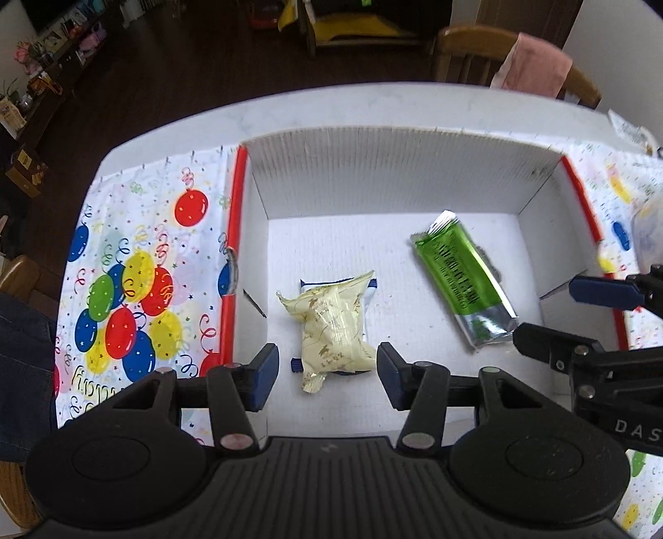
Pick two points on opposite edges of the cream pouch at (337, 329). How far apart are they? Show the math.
Physical span ≈ 6.6 cm
Edges: (325, 283), (350, 374)
Span in pixels = √((350 - 325)² + (374 - 283)²) = 94 px
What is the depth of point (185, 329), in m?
0.265
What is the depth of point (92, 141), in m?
1.407
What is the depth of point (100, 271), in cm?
28.8
